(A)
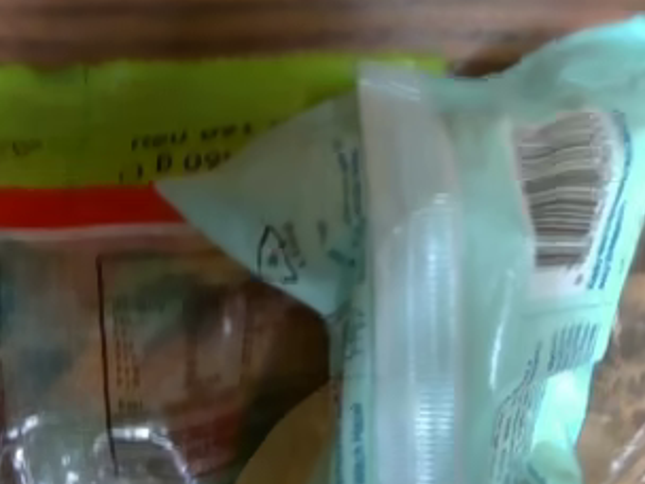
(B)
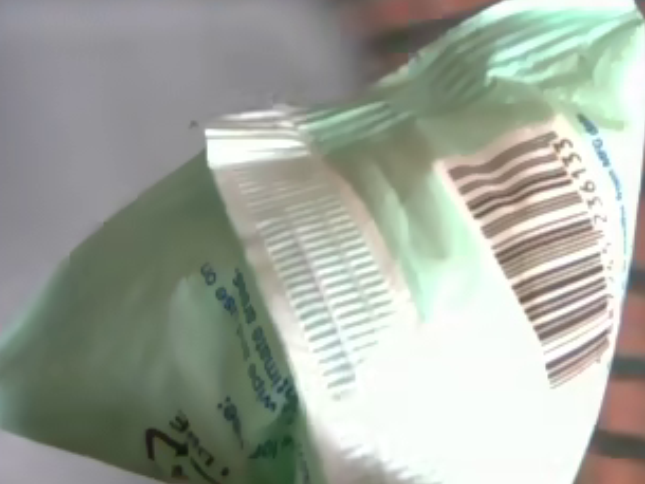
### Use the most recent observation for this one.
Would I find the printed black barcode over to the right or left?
right

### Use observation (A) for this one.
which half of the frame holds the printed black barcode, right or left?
right

